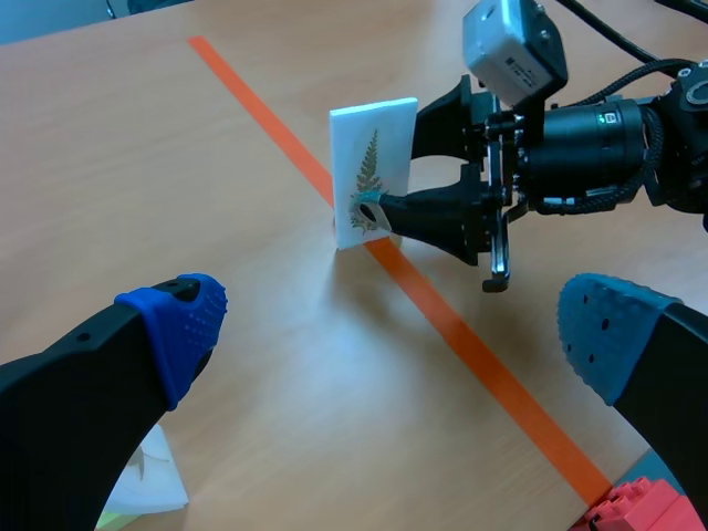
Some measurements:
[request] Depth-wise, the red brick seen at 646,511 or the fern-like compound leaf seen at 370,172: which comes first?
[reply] red brick
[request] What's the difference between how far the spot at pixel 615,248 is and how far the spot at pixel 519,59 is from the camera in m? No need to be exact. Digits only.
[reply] 0.15
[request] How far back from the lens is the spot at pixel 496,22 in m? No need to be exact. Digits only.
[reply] 0.18
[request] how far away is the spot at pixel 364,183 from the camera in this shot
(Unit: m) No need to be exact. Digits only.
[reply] 0.28
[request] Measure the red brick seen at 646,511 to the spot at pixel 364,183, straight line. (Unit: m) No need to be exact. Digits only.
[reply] 0.23
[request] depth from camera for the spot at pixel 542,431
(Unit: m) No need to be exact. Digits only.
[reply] 0.26
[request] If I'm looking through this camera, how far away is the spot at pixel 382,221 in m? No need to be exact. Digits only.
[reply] 0.27
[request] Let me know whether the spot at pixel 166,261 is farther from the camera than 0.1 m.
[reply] yes
